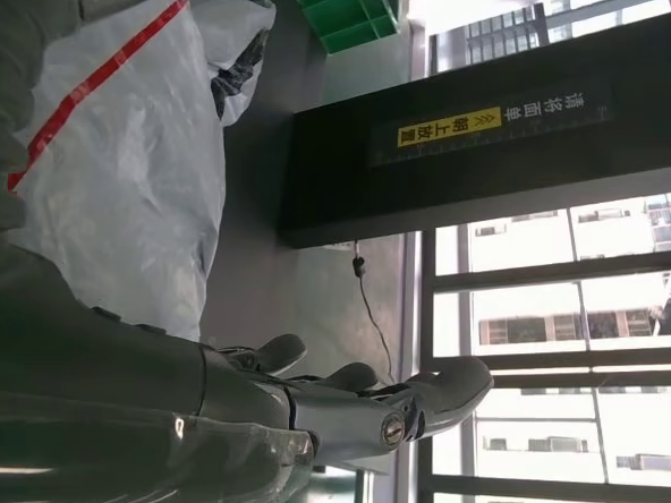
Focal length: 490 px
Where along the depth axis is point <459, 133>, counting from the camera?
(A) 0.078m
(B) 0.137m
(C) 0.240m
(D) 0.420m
D

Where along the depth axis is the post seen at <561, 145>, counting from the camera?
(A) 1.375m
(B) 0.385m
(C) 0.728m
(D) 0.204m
B

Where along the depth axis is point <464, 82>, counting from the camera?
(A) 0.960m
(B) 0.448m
B

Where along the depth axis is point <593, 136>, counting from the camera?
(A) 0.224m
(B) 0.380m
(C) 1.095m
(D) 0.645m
B

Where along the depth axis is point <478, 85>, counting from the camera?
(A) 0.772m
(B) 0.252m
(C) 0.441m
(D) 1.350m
C

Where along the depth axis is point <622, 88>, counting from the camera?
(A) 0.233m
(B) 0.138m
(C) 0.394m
C

